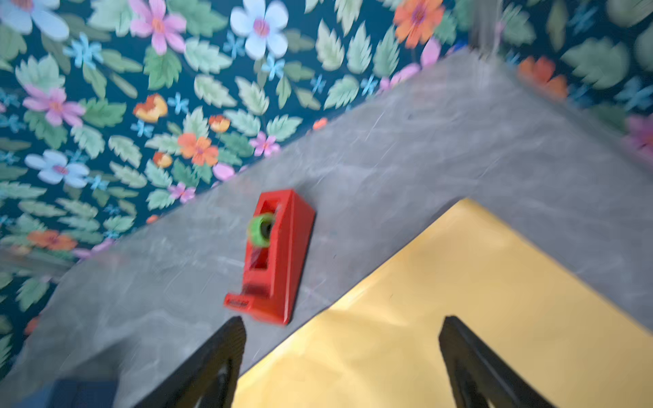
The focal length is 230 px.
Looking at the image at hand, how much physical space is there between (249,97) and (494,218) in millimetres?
443

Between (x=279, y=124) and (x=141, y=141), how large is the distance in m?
0.278

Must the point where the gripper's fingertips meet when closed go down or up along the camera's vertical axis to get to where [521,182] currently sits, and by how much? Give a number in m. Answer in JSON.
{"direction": "up", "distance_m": 0.065}

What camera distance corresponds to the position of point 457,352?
8.0 centimetres

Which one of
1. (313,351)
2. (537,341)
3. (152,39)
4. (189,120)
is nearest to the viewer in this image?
(537,341)

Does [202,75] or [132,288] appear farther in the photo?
[132,288]

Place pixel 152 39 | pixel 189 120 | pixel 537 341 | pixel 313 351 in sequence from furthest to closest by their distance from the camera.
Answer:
pixel 189 120 > pixel 152 39 > pixel 313 351 > pixel 537 341

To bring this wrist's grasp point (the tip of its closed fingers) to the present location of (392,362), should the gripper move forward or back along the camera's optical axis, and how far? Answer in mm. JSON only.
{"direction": "forward", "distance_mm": 128}

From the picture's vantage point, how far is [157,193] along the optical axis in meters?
0.555

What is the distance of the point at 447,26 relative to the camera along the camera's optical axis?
0.415m

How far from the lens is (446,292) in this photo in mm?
234

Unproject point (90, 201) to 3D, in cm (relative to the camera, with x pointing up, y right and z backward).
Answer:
(-1.0, -59.3, -53.7)

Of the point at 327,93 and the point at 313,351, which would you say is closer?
the point at 313,351

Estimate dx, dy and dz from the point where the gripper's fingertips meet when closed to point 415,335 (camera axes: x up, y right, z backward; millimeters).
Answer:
(-78, 73, -131)

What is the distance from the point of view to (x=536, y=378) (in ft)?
0.585

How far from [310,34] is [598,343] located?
1.615 feet

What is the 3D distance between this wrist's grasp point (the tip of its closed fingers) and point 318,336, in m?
0.197

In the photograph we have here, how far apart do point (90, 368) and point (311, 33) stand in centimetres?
66.4

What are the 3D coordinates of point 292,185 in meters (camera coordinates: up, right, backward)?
(0.020, -0.088, -0.416)

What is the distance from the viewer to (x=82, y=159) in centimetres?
46.4

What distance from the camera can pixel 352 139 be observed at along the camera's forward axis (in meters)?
0.412

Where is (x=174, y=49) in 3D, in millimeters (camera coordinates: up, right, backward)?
(224, -272, -369)

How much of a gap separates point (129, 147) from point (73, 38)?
0.181m

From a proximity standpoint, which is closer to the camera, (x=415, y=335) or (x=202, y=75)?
(x=415, y=335)

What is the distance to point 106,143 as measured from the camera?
17.77 inches

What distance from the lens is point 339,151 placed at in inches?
16.17

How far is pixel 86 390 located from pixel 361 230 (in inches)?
18.42
